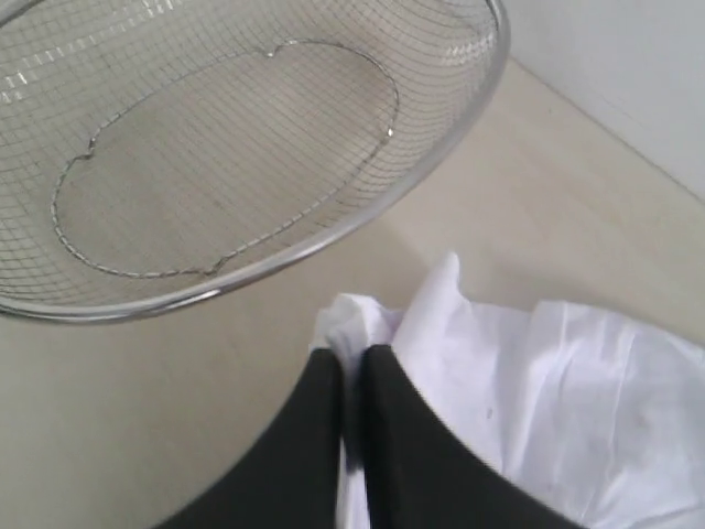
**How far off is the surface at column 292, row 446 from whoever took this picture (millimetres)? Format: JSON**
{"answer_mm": 79}

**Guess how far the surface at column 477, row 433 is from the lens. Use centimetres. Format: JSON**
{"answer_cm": 23}

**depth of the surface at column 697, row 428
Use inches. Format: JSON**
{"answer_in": 9}

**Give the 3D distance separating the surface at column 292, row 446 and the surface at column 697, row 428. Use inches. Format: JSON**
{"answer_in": 9}

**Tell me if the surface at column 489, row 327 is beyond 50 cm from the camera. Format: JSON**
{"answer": false}

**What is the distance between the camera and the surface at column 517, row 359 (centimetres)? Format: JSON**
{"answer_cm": 26}

